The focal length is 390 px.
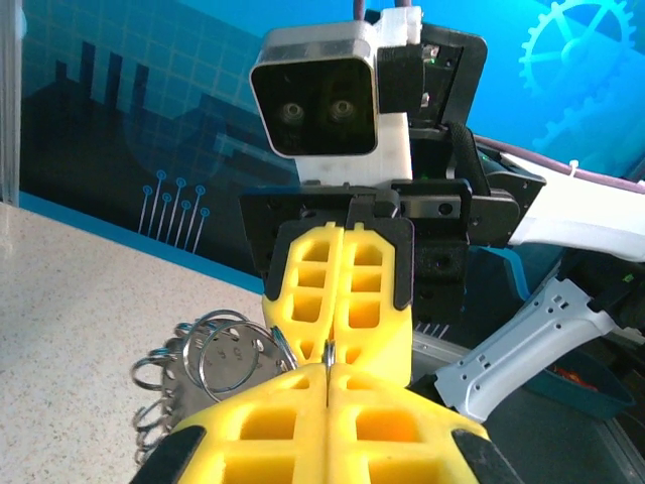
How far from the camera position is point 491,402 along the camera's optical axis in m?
0.44

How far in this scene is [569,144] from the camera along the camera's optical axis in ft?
2.06

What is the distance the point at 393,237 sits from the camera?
0.14 m

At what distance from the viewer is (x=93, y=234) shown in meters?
0.71

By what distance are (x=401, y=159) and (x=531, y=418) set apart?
757mm

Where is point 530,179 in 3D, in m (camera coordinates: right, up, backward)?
(0.140, 0.041, -0.261)

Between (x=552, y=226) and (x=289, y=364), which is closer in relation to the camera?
(x=289, y=364)

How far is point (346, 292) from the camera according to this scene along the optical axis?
5.18 inches

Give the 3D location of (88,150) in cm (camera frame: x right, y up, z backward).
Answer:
(-41.5, 16.1, -69.0)

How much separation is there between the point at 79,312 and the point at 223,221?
0.28m

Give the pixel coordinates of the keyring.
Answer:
(330, 353)

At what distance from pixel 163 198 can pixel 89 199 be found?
148mm

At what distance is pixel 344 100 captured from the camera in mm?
139

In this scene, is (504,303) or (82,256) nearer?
(82,256)

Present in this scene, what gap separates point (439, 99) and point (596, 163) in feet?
1.87

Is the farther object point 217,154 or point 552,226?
point 217,154

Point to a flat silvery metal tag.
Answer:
[237, 355]

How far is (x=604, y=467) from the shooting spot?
0.70 meters

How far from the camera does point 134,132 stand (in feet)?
2.19
